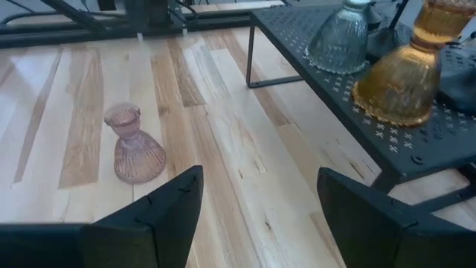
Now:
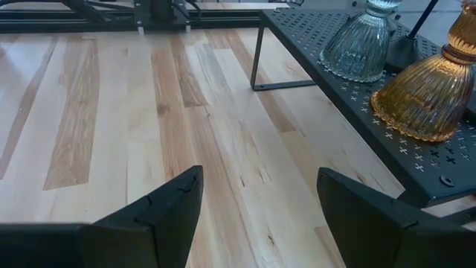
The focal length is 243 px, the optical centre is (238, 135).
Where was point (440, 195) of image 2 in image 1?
[410, 172]
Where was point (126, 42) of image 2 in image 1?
[126, 49]
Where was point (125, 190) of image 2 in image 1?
[131, 187]
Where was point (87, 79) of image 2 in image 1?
[92, 86]
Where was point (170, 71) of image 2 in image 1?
[169, 73]
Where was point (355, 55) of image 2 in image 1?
[336, 48]
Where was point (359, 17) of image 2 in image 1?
[337, 13]
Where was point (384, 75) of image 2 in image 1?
[366, 65]
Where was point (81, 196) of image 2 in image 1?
[92, 193]
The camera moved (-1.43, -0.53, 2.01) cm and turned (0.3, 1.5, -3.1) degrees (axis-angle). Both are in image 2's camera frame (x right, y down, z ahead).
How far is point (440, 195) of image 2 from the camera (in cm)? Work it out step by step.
Match in image 1: (410, 172)
Lens distortion: small
With the camera's turn undone = (410, 172) rotated by (-0.3, -1.5, 3.1) degrees = (399, 182)
Disparity in x = 399 - 440 = -41 px
Pixels from centre = 399 - 238 = 161 px
Depth = (focal length * move right - pixels from centre * move ahead) / disparity = (243 * (-1.43) - 161 * 2.01) / (-41) = (-347.49 - 323.61) / (-41) = -671.1 / (-41) = 16.4 cm
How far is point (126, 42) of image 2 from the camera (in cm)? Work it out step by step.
Match in image 1: (126, 49)
Lens distortion: small
With the camera's turn undone = (126, 49) rotated by (-0.3, -1.5, 3.1) degrees = (123, 43)
Disparity in x = 123 - 126 = -3 px, too small to triangulate
Depth ~ 51.7 cm
